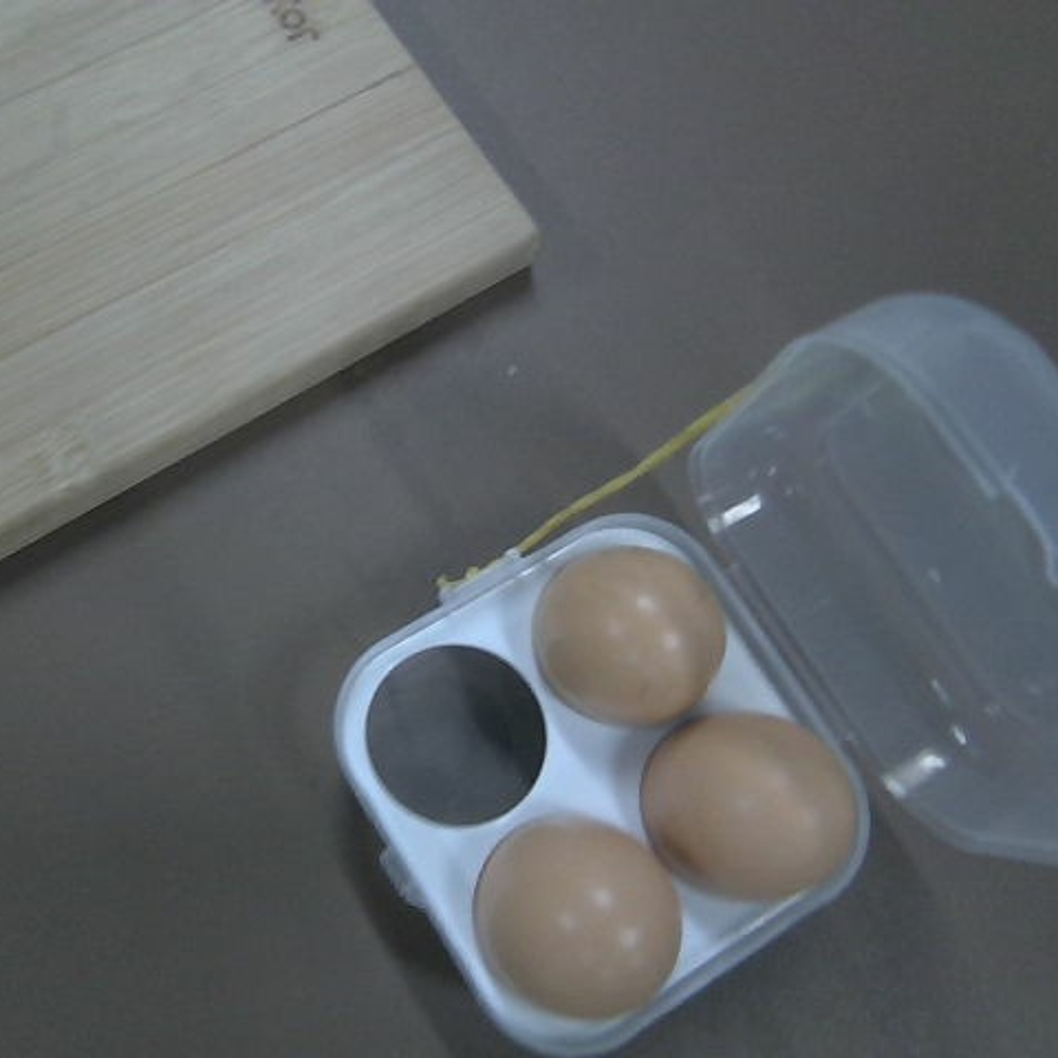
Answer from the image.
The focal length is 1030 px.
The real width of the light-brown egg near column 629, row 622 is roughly 4 cm.
